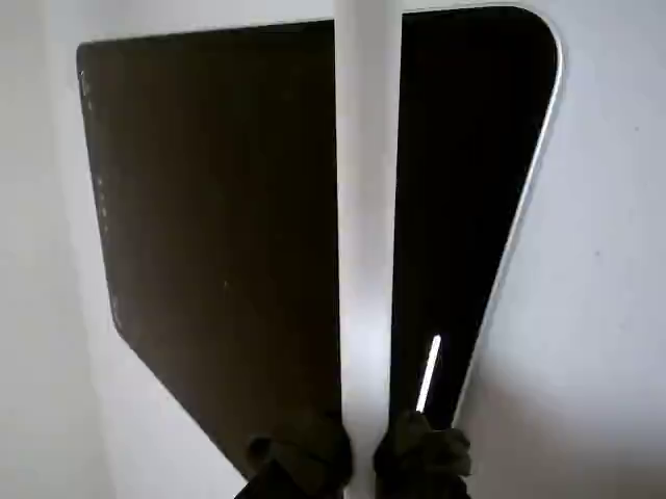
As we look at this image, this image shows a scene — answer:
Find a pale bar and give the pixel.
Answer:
(366,239)

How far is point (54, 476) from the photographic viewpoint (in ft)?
1.358

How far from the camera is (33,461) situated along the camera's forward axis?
396 millimetres

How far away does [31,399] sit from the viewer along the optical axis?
37.9 centimetres
